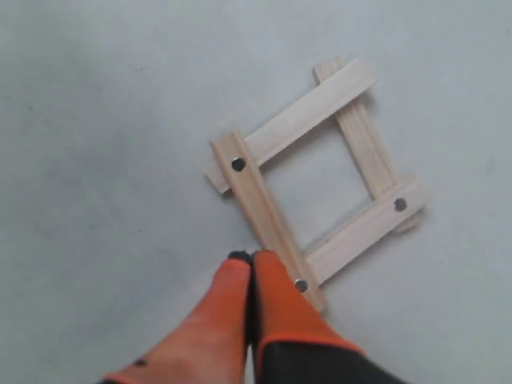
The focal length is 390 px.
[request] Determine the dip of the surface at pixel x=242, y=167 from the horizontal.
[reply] 0°
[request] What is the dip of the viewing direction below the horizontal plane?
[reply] 81°
